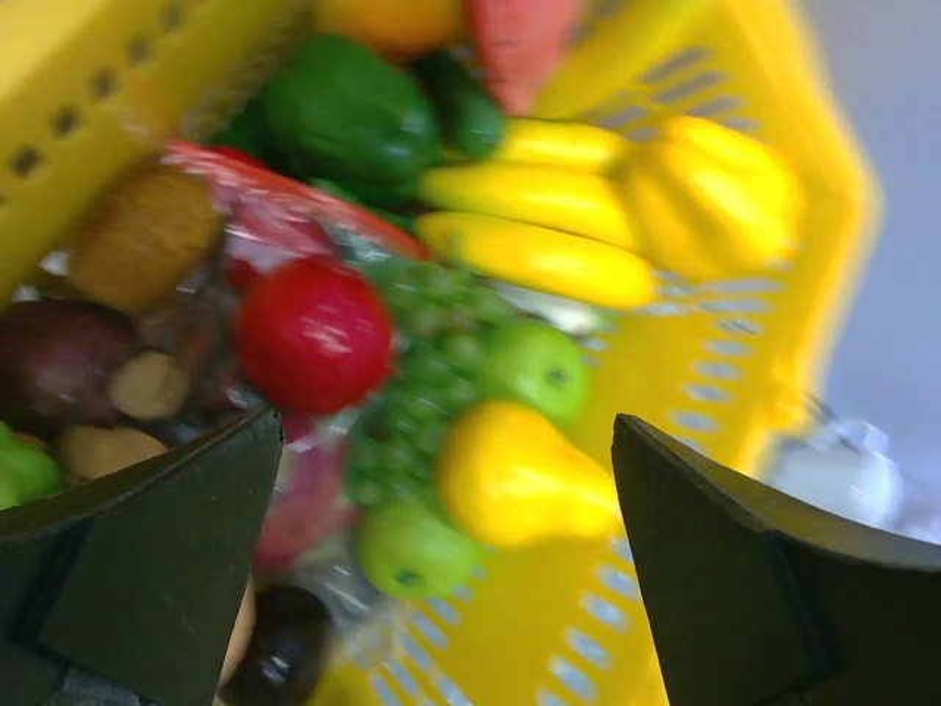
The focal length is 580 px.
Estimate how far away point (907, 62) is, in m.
0.309
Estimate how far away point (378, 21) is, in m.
0.292
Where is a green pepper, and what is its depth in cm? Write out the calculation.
Position in the image: (346, 111)
Edges: (280, 71), (421, 175)
Apparent size = √((421 - 280)² + (175 - 71)²) = 175 px
Physical size ≈ 8.8 cm
Depth = focal length · physical size / apparent size = 580 · 8.8 / 175 = 29.2 cm
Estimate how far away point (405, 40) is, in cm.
30.0
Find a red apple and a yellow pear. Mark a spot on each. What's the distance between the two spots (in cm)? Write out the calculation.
Red apple: pixel (315, 330), depth ≈ 24.6 cm
Yellow pear: pixel (516, 478), depth ≈ 26.3 cm
Difference across the image ≈ 11.0 cm
Depth difference = 26.3 - 24.6 = 1.7 cm
Straight-line distance = √(difference across the image² + depth difference²) = √(11.0² + 1.7²) = 11.1 cm
